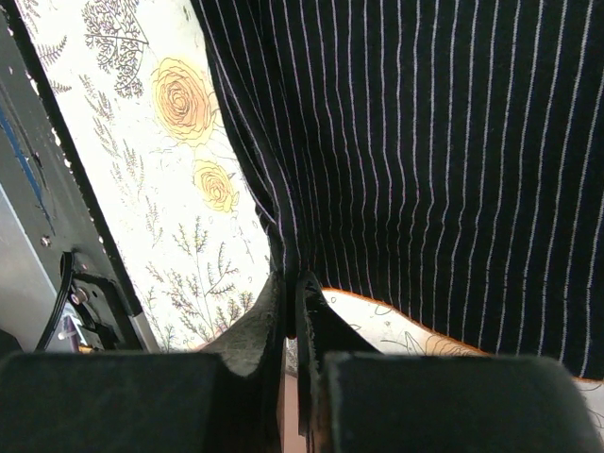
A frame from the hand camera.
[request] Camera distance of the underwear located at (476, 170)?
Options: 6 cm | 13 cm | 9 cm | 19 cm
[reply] 13 cm
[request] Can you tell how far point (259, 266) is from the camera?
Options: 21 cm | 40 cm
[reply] 21 cm
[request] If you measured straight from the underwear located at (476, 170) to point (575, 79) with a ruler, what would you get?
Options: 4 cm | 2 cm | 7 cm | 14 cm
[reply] 4 cm
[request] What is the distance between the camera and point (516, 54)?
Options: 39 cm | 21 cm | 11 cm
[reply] 11 cm
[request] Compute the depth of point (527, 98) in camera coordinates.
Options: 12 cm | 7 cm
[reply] 12 cm
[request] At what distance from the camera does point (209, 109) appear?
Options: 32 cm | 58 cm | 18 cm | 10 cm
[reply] 18 cm
